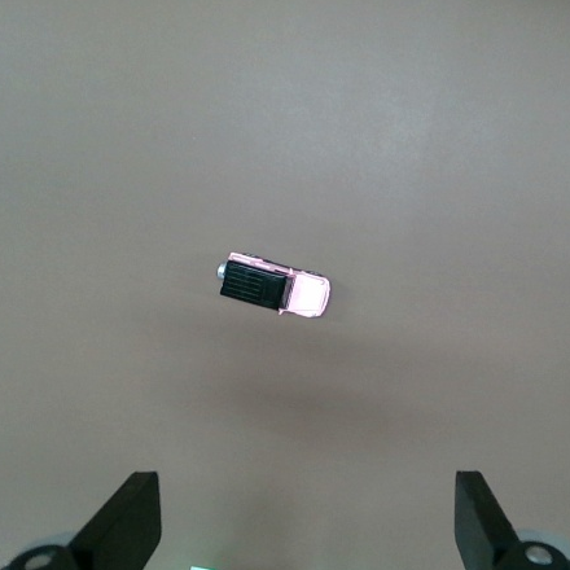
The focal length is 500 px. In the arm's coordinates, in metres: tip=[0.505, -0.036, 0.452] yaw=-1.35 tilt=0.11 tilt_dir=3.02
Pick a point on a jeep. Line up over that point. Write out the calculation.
Jeep: at (276, 290)
Where the gripper would land: (346, 271)
Error right in the picture ≈ -0.079 m
Error up in the picture ≈ -0.013 m
Picture right, in the arm's axes = (cos(yaw), sin(yaw)) = (cos(-1.35), sin(-1.35)) = (0.219, -0.976)
Picture up, in the arm's axes = (-sin(yaw), cos(yaw)) = (0.976, 0.219)
Move = error right * picture right + error up * picture up = -0.079 * (0.219, -0.976) + (-0.013) * (0.976, 0.219) = (-0.030, 0.074) m
New position = tip + move = (0.505, -0.036) + (-0.030, 0.074) = (0.475, 0.038) m
Length of the move = sqrt((-0.030)^2 + 0.074^2) = 0.080 m
Lined up already (within 0.02 m)? 0.080 >= 0.02, so no
